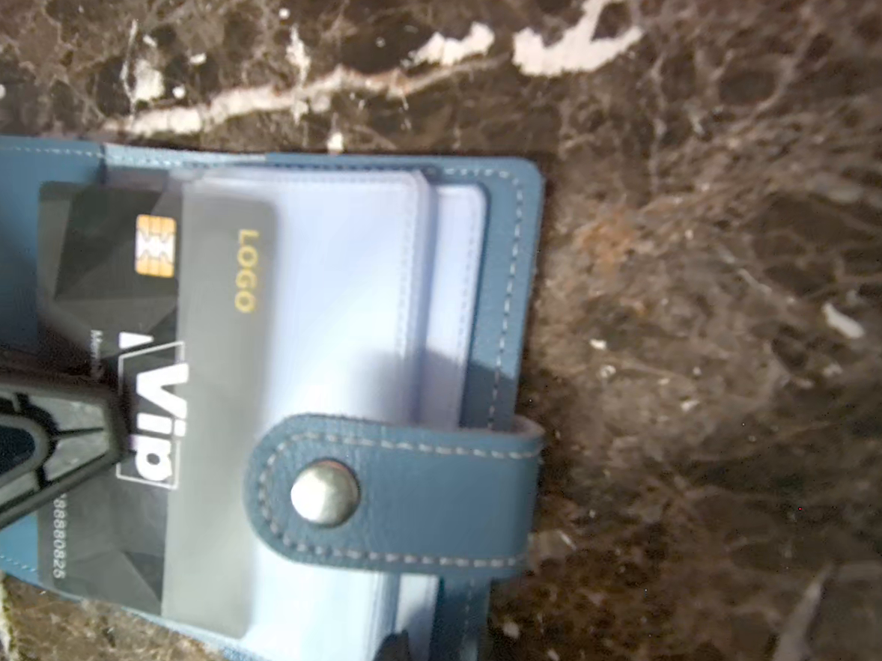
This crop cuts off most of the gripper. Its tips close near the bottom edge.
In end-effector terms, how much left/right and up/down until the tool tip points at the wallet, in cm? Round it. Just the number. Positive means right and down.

[-1, -6]

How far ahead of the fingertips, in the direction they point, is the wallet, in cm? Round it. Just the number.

2

